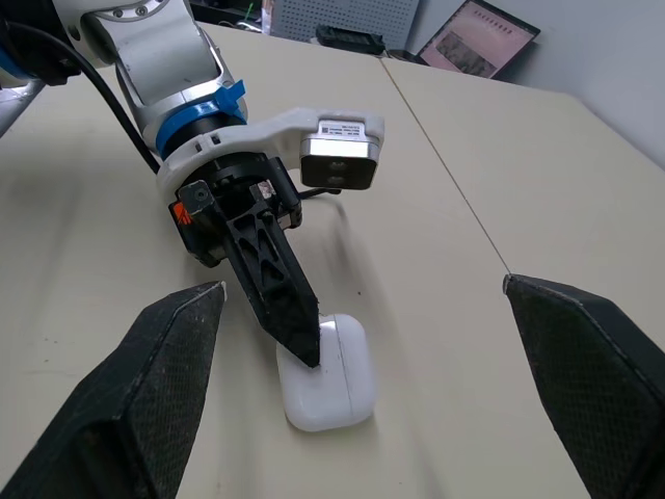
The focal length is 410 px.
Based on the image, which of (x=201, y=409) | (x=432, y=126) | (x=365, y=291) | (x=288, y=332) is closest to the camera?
(x=201, y=409)

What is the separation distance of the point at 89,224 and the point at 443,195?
296mm

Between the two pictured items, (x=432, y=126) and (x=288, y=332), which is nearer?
(x=288, y=332)

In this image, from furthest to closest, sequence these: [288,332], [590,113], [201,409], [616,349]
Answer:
[590,113], [288,332], [201,409], [616,349]

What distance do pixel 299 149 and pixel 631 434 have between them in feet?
0.591

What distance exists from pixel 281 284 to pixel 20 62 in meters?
0.180

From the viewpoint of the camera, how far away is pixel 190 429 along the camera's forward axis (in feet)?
0.257

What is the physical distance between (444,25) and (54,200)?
1.093 metres

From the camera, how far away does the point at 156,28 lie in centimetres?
20.2

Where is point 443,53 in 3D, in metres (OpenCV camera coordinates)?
(0.279, -0.504, 1.030)

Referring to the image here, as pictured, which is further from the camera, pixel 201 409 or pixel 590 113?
pixel 590 113

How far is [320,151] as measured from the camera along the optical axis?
0.655 ft

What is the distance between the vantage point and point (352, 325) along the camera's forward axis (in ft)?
0.680

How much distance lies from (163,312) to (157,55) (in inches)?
6.80

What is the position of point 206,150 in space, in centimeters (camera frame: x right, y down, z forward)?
(-5.9, -4.6, 18.7)

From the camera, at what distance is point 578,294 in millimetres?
79

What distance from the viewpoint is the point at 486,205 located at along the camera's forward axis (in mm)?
400

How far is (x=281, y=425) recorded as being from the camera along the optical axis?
20.0cm

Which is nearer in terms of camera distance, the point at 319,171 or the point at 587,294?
the point at 587,294

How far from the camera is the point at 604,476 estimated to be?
0.220 feet

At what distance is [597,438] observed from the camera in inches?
2.69

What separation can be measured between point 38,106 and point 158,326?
367 millimetres

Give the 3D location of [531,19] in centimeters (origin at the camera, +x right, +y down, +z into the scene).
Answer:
(42.5, -49.8, 86.4)
